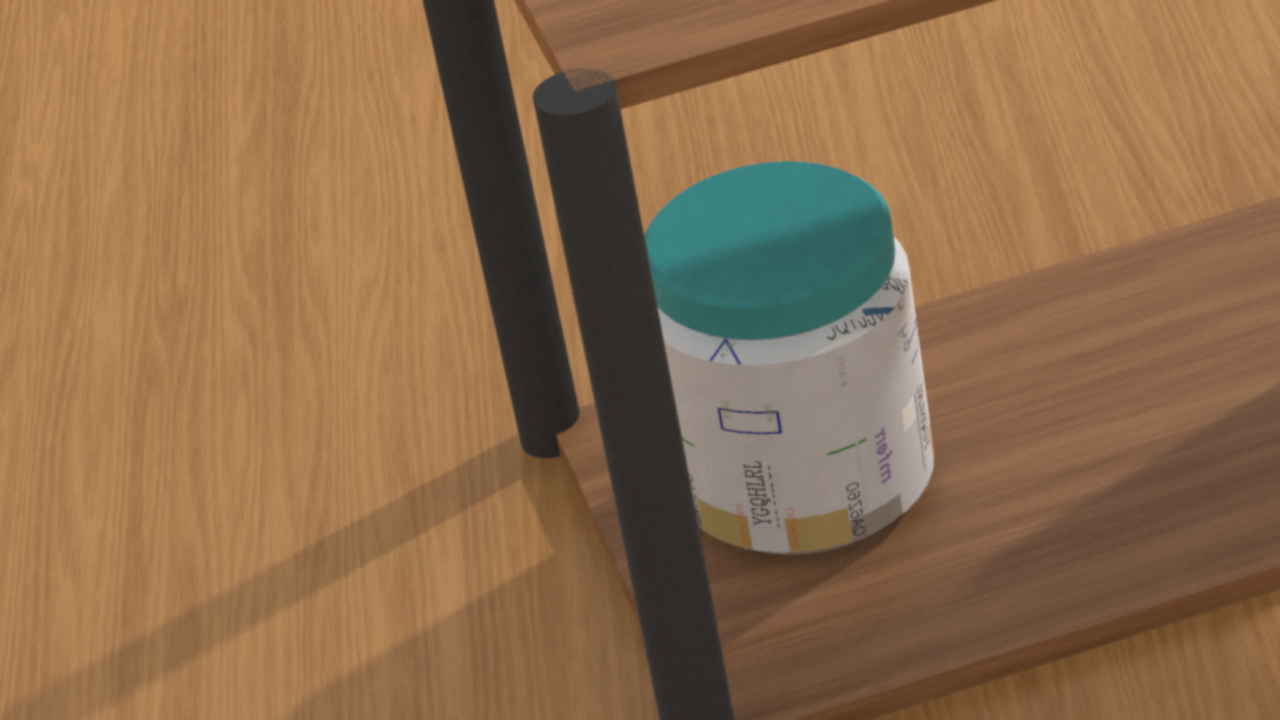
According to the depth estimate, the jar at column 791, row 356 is 100.3 cm from the camera.
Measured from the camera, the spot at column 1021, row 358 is 111.4 cm away.
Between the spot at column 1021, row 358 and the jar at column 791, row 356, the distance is 13.6 cm.
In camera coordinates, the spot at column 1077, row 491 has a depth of 105.7 cm.
